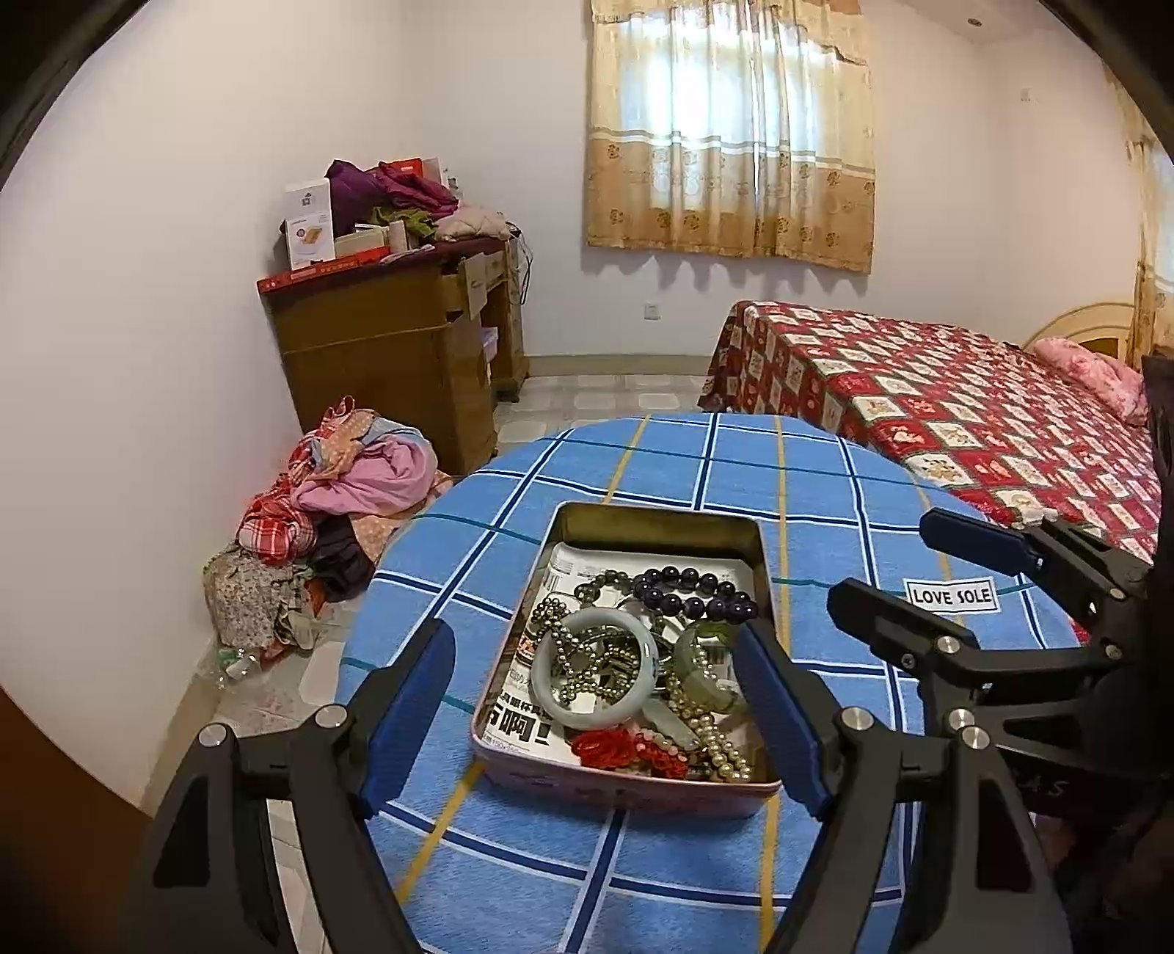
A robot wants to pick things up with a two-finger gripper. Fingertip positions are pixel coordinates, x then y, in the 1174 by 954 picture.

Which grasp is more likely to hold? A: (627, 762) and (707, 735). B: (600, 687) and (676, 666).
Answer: B

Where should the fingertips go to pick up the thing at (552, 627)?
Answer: [[577, 684], [668, 651]]

